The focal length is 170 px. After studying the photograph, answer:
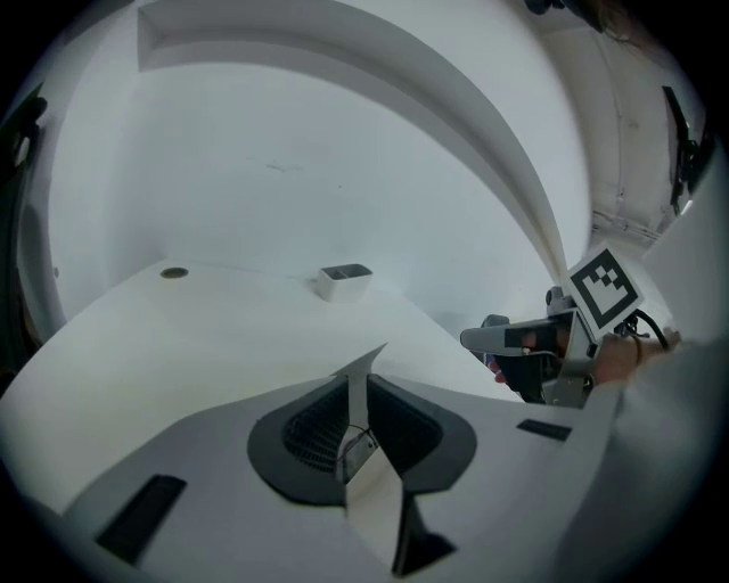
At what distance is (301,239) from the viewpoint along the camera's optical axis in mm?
441

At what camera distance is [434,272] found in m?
0.669

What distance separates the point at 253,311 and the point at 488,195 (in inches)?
36.33

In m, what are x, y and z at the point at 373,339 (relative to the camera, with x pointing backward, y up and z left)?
(-0.323, -0.092, -0.020)

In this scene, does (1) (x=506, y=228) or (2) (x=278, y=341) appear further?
(1) (x=506, y=228)

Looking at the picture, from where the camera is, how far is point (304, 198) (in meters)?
0.398

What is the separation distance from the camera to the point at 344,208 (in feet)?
1.462

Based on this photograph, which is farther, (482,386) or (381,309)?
(381,309)

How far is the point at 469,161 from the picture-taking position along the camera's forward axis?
19.25 inches

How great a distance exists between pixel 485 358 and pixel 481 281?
18.37 inches

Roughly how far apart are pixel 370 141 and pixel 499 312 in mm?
1366

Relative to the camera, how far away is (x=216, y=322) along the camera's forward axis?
0.732ft

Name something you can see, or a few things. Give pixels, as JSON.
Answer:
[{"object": "glasses", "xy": [355, 438]}]

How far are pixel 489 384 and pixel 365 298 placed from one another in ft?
1.224

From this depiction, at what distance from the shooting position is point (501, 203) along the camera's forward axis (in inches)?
25.09

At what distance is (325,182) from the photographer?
0.397 metres

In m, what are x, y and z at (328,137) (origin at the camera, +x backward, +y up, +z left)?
(-0.344, 0.394, 0.087)

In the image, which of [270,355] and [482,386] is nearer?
[270,355]
